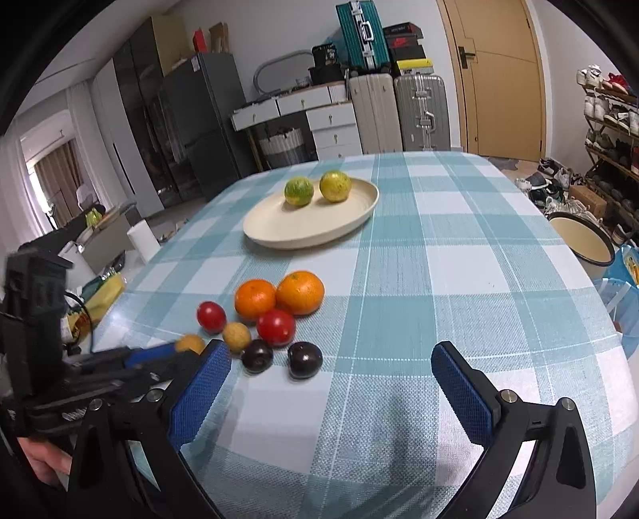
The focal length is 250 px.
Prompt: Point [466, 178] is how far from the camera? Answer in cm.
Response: 38.2 cm.

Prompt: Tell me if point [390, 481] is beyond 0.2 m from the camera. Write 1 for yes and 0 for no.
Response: 0

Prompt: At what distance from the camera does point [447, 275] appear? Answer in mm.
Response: 218 mm.

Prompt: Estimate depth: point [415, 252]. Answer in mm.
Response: 255 mm.

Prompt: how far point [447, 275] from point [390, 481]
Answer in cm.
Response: 18.5 cm.

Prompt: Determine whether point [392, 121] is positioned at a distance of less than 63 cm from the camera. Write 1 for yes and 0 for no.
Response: 0

